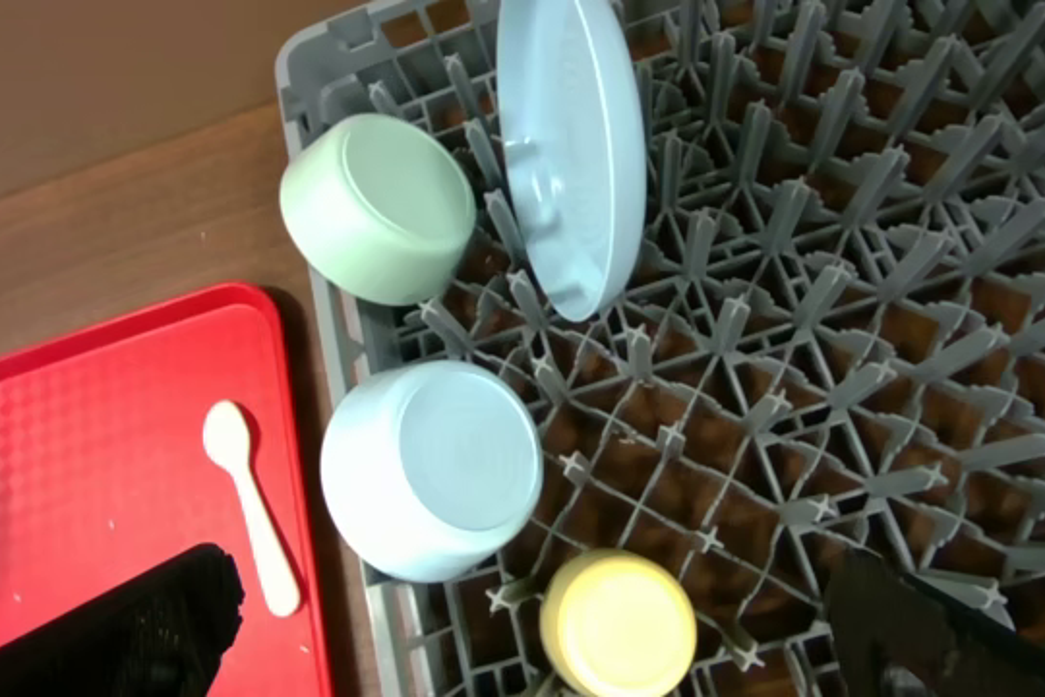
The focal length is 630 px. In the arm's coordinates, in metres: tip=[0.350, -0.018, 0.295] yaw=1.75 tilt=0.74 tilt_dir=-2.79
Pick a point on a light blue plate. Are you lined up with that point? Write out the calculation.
Light blue plate: at (567, 95)
Going straight down, the gripper lands at: (598, 555)
Offset right in the picture ≈ -0.013 m
Offset up in the picture ≈ 0.242 m
Picture right, in the arm's axes = (cos(yaw), sin(yaw)) = (cos(1.75), sin(1.75)) = (-0.178, 0.984)
Picture up, in the arm's axes = (-sin(yaw), cos(yaw)) = (-0.984, -0.178)
Move = offset right * picture right + offset up * picture up = -0.013 * (-0.178, 0.984) + 0.242 * (-0.984, -0.178) = (-0.236, -0.056) m
New position = tip + move = (0.350, -0.018) + (-0.236, -0.056) = (0.114, -0.074) m
Distance to move = sqrt((-0.236)^2 + (-0.056)^2) = 0.243 m
Lined up (within 0.02 m)? 0.243 >= 0.02, so no
